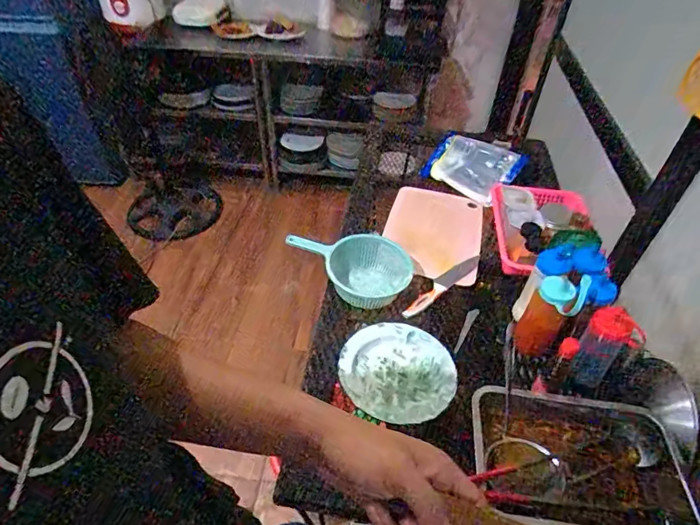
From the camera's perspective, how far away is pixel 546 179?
4.233 ft

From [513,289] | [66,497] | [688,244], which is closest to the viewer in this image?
[66,497]

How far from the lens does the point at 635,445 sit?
69.8cm

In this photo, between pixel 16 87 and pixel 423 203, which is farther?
pixel 423 203

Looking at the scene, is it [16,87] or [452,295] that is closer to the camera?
[16,87]

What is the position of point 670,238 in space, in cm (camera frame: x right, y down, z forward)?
(59.2, -4.5, 81.6)

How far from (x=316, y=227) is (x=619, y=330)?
2.963 feet

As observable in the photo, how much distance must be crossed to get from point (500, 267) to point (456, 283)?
0.101 m

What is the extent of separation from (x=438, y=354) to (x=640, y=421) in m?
0.334

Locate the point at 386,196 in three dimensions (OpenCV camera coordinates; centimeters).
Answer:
(10.5, -18.9, 126.4)

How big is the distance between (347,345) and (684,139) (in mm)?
690

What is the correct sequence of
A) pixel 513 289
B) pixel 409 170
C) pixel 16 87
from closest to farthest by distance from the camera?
pixel 16 87, pixel 513 289, pixel 409 170

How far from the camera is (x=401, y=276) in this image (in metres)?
0.966

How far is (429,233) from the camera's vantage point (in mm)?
1378

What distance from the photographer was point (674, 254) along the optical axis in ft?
2.649

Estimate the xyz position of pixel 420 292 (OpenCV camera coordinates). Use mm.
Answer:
(156, 66, 971)

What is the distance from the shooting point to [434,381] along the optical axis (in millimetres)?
802

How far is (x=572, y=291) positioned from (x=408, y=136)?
81.3 cm

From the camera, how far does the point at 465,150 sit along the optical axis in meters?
1.258

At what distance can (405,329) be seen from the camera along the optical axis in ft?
2.886

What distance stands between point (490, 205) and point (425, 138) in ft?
0.957

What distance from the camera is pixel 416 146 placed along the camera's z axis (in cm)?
137.3

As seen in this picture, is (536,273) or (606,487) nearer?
(606,487)
